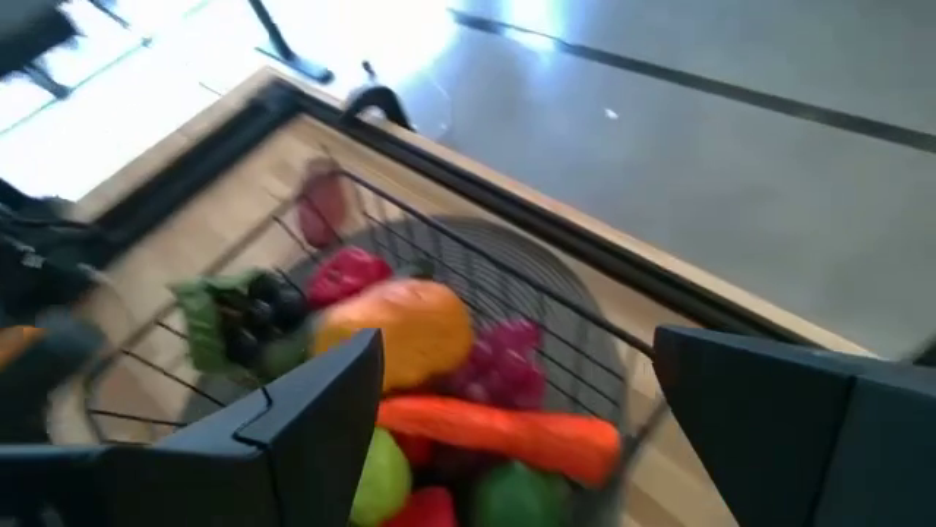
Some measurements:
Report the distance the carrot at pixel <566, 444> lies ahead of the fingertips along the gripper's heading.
11.0 cm
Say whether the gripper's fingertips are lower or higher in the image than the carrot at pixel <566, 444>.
Higher
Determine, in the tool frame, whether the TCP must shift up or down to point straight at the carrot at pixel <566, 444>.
Down
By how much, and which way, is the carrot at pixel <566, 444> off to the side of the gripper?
Right 3.8 cm
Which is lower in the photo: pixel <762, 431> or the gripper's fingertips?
Pixel <762, 431>
